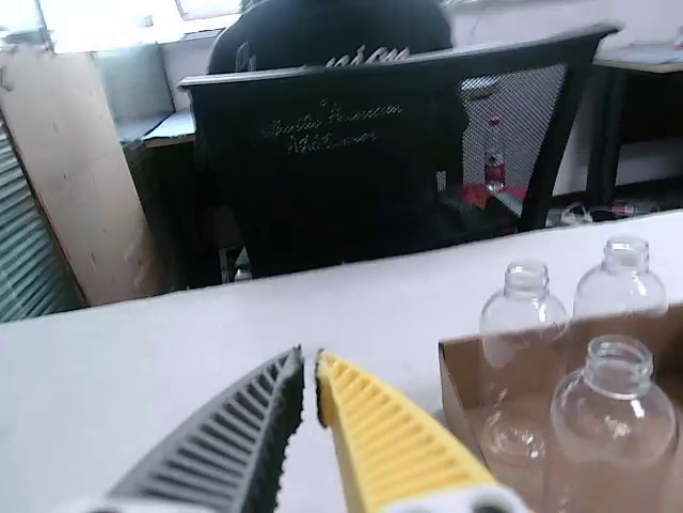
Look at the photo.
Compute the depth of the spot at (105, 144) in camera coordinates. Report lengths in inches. 60.8 in
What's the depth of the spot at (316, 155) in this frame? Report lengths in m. 0.667 m
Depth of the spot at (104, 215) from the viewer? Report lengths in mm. 1485 mm
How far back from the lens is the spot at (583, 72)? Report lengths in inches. 24.7 in
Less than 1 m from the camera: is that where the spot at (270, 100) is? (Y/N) Y
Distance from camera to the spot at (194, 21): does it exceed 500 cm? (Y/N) N
